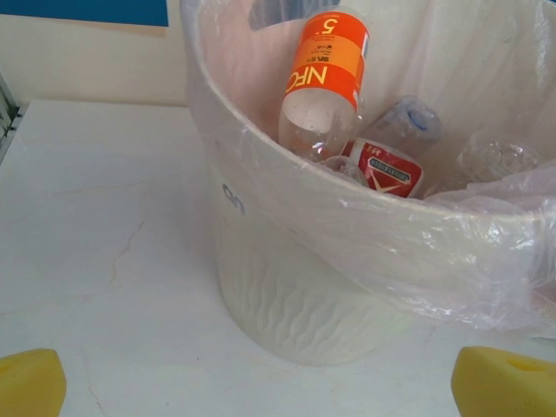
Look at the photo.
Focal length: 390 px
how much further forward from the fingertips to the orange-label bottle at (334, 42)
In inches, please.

10.1 inches

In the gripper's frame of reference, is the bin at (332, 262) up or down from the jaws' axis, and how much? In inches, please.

1.1 inches down

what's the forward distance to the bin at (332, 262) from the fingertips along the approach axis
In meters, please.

0.092 meters

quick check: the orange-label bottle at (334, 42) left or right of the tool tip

Right

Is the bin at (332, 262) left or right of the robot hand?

Right

